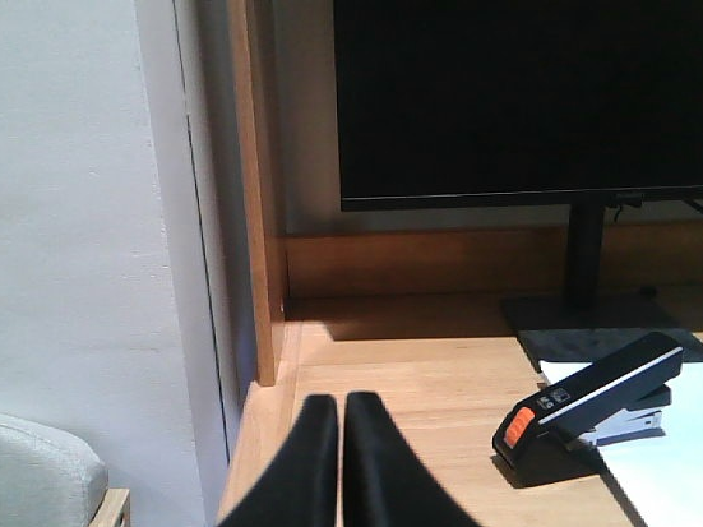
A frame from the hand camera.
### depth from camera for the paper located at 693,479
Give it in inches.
Roughly 17.1 in

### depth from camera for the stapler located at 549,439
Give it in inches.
Roughly 17.6 in

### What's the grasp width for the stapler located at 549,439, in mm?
Roughly 58 mm

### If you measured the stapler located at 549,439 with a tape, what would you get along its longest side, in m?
Roughly 0.141 m

